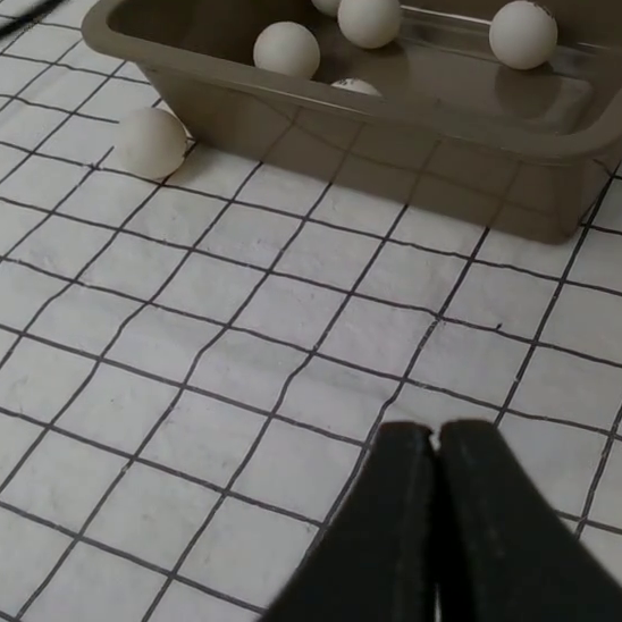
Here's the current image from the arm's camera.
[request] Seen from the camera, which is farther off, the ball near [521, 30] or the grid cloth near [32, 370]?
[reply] The ball.
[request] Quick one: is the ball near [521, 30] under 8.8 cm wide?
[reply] Yes.
